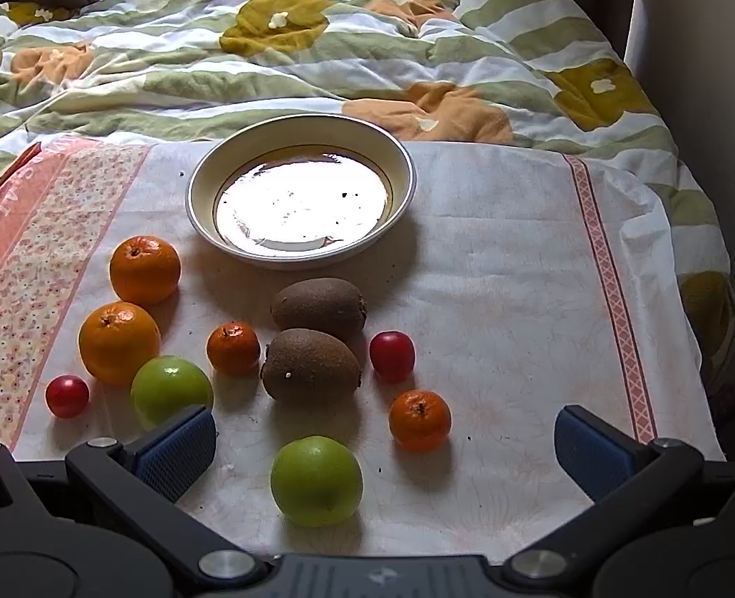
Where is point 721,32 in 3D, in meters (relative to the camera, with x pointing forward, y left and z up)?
(0.842, -0.753, 0.564)

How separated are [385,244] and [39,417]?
0.315m

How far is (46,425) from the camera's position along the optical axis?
0.340 metres

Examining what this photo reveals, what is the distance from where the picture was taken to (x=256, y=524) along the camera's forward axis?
0.300 metres

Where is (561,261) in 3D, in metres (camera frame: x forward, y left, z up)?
(0.429, -0.164, 0.031)

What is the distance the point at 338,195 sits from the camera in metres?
0.473

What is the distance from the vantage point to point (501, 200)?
1.560 feet

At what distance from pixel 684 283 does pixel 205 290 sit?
588mm

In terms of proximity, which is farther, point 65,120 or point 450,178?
point 65,120

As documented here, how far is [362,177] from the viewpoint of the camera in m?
0.485

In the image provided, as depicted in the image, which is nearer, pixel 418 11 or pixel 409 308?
pixel 409 308

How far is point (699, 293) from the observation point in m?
0.612

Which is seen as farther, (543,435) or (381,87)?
(381,87)

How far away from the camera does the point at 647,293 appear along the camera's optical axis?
39.2 cm

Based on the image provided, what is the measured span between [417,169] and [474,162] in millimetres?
59

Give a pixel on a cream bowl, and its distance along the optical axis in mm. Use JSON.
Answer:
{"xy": [406, 167], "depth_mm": 460}

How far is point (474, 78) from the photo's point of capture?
35.55 inches

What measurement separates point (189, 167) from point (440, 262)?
0.920 feet
